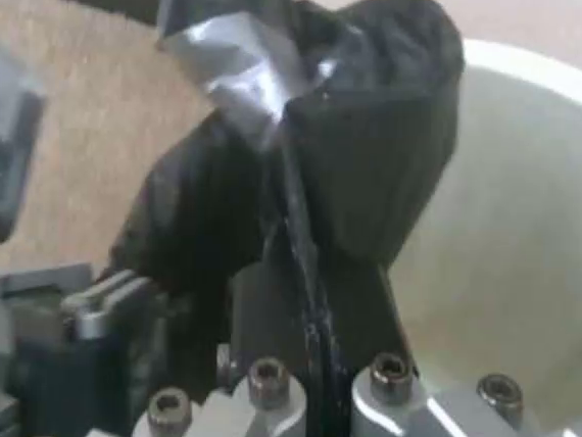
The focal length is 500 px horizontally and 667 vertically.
1. Depth of the point at (x=108, y=138) from the viewer (cm)?
65.6
2. Let me check the distance from the point at (x=546, y=29) to the point at (x=56, y=224). [cm]
56.6
3. please estimate depth for the point at (x=56, y=224)
[cm]
60.2
4. Pick the nearer of the point at (x=109, y=12) and the point at (x=344, y=181).
point at (x=344, y=181)
5. I'd like the distance from the camera to the point at (x=42, y=21). [cm]
77.7
